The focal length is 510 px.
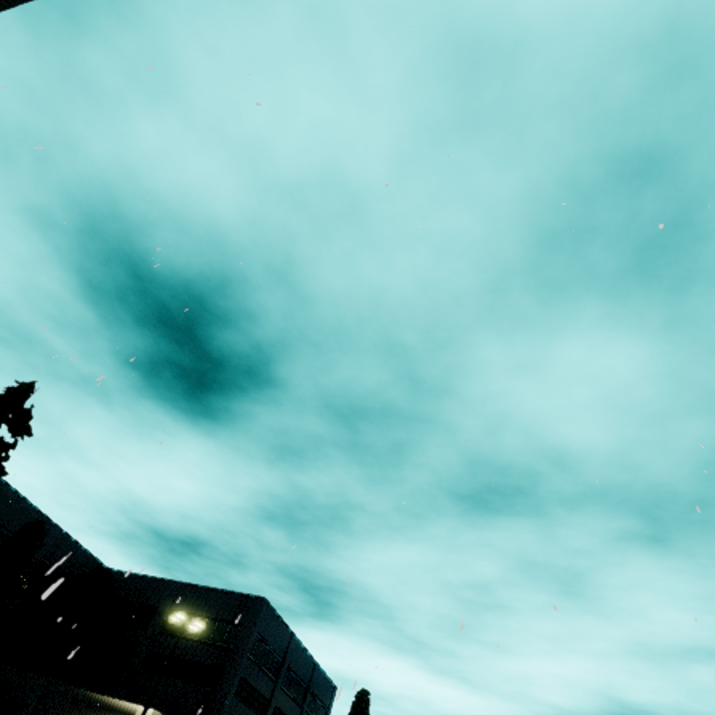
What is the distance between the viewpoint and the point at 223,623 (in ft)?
131

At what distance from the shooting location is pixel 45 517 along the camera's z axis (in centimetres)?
4055

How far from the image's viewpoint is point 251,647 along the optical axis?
3955cm

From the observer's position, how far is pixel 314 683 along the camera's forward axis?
50859mm

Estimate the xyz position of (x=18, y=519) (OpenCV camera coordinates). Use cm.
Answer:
(-2546, 1267, 3845)

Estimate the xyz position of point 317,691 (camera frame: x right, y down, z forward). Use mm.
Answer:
(-4171, 35814, 51664)

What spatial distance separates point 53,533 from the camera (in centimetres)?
4094

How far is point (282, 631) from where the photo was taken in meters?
44.1

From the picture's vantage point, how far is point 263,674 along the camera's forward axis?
40974mm

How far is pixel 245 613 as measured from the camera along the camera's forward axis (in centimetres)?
4029

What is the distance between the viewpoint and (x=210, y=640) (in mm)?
39340

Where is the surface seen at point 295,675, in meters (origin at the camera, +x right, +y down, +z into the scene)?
(-5.87, 30.69, 46.61)
